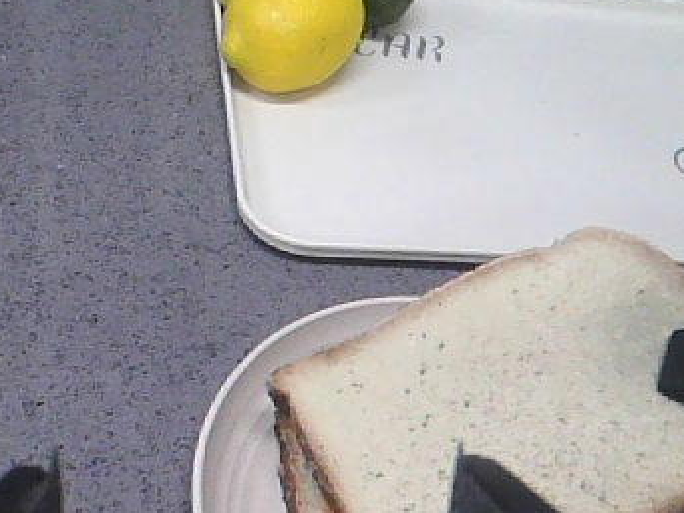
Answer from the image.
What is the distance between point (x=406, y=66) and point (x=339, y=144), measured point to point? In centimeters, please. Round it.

about 10 cm

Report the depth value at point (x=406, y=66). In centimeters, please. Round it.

about 58 cm

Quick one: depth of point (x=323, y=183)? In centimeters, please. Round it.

about 49 cm

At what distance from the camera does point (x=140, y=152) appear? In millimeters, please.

about 476 mm

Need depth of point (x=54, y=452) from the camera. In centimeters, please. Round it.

about 34 cm

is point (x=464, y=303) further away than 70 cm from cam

no

